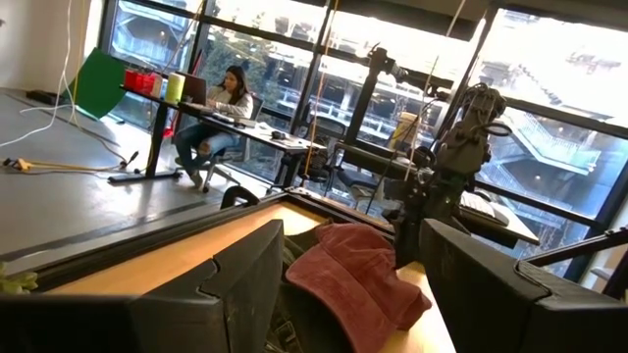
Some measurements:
<question>Check: the surface at (556, 98) nearer than 230 centimeters to camera? Write 1 for yes and 0 for no.</question>
<answer>0</answer>
<question>What's the length of the vector from the surface at (31, 127) to the surface at (556, 98)? In cm, please.</question>
<answer>About 540 centimeters, straight-line.</answer>
<question>Tell me the distance from the viewpoint to the surface at (605, 30). In cm, please.</question>
<answer>The surface at (605, 30) sits about 298 centimeters away.</answer>
<question>Need depth of the surface at (613, 226) from the camera. In cm, please.</question>
<answer>Depth: 292 centimeters.</answer>
<question>What depth does the camera see the surface at (81, 128) at? In cm, please.</question>
<answer>I'd estimate 380 centimeters.</answer>
<question>what's the real distance the surface at (442, 78) to the surface at (605, 30)
In cm, please.</question>
<answer>149 centimeters or so.</answer>
